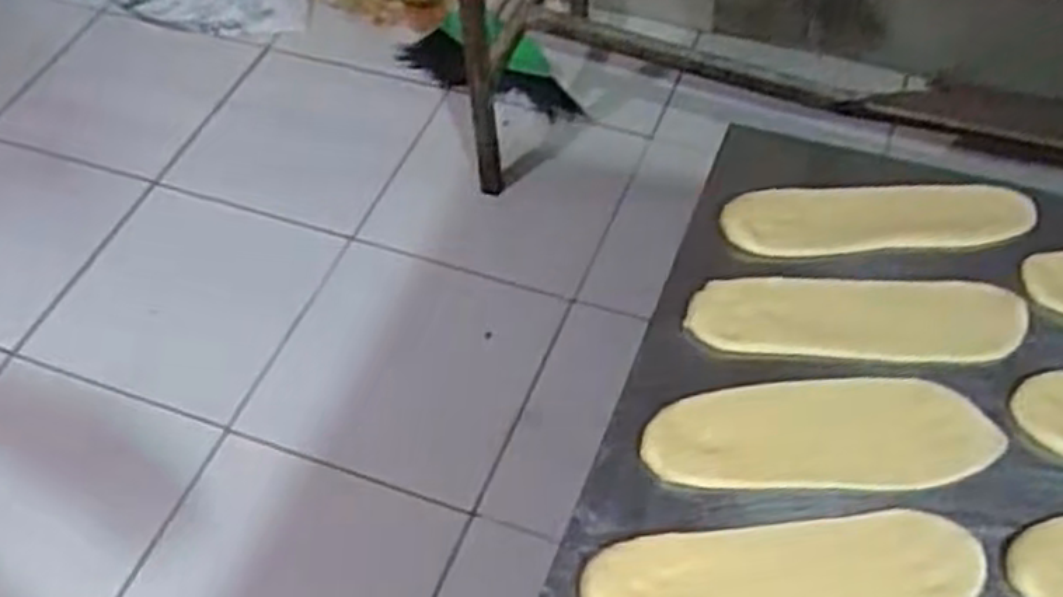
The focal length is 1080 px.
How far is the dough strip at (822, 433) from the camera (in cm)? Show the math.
Edge pixels: (641, 435), (1005, 435)
Actual size: about 21.1 cm
Size in pixels = 1005 - 641 = 364 px
Depth = focal length * actual size / size in pixels = 1080 * 21.1 / 364 = 62.6 cm
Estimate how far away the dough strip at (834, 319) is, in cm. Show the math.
Edge pixels: (686, 317), (1029, 326)
Actual size: about 21.4 cm
Size in pixels = sqrt((1029 - 686)^2 + (326 - 317)^2) = 343 px
Depth = focal length * actual size / size in pixels = 1080 * 21.4 / 343 = 67.4 cm
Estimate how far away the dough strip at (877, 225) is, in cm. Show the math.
Edge pixels: (720, 225), (1037, 215)
Actual size: about 21.2 cm
Size in pixels = sqrt((1037 - 720)^2 + (225 - 215)^2) = 317 px
Depth = focal length * actual size / size in pixels = 1080 * 21.2 / 317 = 72.2 cm
